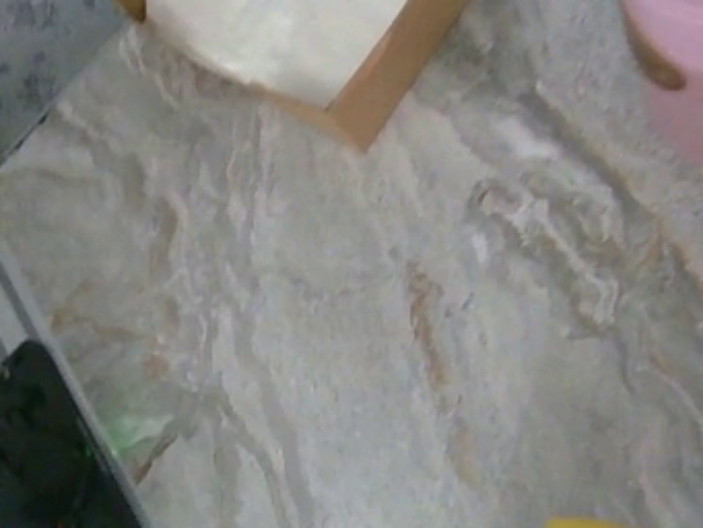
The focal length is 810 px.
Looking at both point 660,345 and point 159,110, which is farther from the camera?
point 159,110

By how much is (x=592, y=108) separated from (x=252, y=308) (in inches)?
8.85

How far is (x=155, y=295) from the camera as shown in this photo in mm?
524

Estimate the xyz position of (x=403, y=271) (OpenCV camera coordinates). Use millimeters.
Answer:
(28, 4, 462)

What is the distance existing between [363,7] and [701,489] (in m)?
0.320

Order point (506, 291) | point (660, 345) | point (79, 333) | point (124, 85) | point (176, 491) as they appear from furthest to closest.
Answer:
point (124, 85) → point (79, 333) → point (176, 491) → point (506, 291) → point (660, 345)

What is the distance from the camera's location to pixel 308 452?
0.454 metres

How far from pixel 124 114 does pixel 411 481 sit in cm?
33.6

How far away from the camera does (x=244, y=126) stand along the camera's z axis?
1.754ft

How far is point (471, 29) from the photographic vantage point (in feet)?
1.603

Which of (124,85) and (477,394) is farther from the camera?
(124,85)

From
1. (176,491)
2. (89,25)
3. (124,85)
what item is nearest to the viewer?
(176,491)

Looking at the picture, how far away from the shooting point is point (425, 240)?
0.462 meters

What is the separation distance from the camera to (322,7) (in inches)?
19.96

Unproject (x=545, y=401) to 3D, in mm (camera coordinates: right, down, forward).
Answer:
(95, 68, 414)

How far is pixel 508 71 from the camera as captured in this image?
47.1cm

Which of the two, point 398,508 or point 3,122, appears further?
point 3,122

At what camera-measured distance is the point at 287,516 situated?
1.470 feet

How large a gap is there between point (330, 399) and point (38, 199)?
0.293 metres

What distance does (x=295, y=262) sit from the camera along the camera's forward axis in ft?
1.611

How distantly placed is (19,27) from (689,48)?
0.505 m

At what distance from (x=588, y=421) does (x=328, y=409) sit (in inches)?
5.42

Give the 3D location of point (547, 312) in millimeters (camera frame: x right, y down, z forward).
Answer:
(99, 25, 426)
